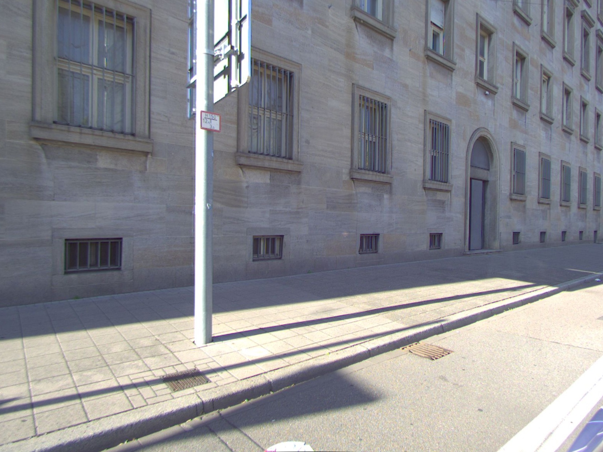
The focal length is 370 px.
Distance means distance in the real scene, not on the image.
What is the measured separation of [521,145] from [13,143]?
58.5ft

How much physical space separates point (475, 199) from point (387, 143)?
602 cm

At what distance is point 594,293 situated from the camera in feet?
26.1

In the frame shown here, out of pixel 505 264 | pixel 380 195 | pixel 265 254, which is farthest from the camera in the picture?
pixel 505 264

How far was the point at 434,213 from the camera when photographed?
40.1 ft

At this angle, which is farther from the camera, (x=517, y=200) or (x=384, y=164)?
(x=517, y=200)

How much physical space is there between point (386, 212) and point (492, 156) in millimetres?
7492

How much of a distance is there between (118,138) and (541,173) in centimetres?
1904

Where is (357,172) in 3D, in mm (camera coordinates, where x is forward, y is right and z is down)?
(9783, 1488, -1350)

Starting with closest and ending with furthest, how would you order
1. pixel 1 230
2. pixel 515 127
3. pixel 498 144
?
pixel 1 230 → pixel 498 144 → pixel 515 127

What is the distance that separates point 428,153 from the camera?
11.9m

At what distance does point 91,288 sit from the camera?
6.08 metres

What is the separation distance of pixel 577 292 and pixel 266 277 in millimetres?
6819

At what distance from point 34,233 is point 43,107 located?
179cm

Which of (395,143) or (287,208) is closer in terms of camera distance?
(287,208)

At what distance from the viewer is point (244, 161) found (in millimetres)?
7654

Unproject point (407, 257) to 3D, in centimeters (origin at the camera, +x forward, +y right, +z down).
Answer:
(1129, 322, 92)

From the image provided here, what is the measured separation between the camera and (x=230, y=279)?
7595 millimetres

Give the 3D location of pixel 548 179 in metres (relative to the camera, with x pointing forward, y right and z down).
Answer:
(18.43, 12.43, -2.23)

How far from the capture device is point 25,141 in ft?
18.1

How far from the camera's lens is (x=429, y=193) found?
39.6ft

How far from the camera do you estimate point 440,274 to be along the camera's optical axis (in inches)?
364

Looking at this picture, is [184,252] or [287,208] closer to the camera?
[184,252]
